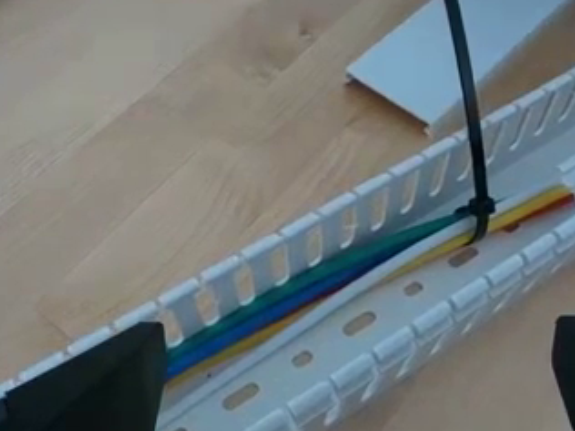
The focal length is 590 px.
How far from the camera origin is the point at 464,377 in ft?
0.661

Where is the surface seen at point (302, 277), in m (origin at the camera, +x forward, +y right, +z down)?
(0.212, 0.006, 0.022)

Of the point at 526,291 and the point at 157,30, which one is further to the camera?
the point at 157,30

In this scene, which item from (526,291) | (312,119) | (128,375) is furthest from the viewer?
(312,119)

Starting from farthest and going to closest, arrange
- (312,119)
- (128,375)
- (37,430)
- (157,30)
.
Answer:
1. (157,30)
2. (312,119)
3. (128,375)
4. (37,430)

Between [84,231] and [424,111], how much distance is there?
156 millimetres

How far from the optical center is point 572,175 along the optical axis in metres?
0.213

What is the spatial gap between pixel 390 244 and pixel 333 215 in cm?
3.8

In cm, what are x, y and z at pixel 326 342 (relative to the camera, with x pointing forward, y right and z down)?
(21.0, 1.4, 4.6)

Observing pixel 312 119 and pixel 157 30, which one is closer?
pixel 312 119

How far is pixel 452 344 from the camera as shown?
0.205m

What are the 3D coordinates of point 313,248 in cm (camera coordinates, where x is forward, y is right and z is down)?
(20.5, 0.9, 1.2)

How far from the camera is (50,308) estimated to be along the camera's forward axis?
221mm

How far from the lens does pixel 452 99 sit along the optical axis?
10.68 inches

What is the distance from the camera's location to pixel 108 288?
22.5cm

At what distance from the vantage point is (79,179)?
25.4cm

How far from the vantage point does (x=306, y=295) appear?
0.694 ft

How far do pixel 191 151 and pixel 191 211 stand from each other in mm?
32

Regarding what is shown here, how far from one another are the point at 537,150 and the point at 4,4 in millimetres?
279

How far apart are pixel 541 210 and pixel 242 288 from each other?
0.125 m

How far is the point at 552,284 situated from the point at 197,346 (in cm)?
13.5

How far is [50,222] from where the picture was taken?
24.2 cm

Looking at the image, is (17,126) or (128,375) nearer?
(128,375)
